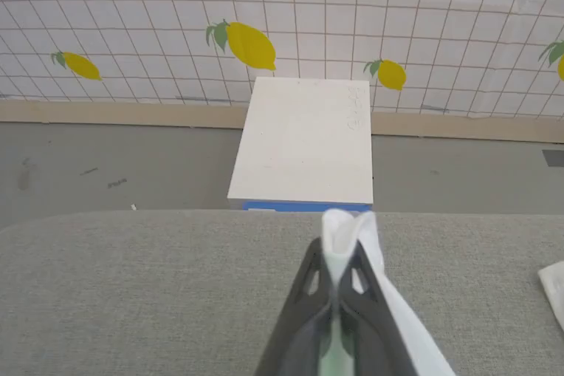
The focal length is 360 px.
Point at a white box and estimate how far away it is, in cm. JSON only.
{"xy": [303, 158], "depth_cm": 59.3}
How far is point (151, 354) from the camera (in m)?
0.213
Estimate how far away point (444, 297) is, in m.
0.232
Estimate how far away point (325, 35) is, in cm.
62.5
